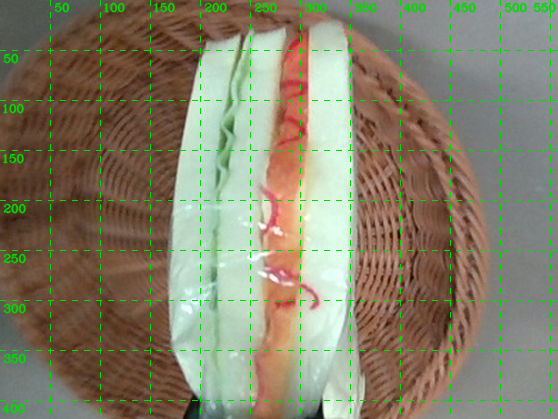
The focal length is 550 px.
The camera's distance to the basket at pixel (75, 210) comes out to 36.4 cm.
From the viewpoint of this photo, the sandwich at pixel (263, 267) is 12.8 cm away.
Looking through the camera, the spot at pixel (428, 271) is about 30.7 cm away.
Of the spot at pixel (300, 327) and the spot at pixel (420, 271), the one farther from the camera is the spot at pixel (420, 271).
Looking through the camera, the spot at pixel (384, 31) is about 29.1 cm away.
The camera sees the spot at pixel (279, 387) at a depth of 12.4 cm.
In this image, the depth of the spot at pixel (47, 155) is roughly 33.9 cm.
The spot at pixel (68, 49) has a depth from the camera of 29.5 cm.
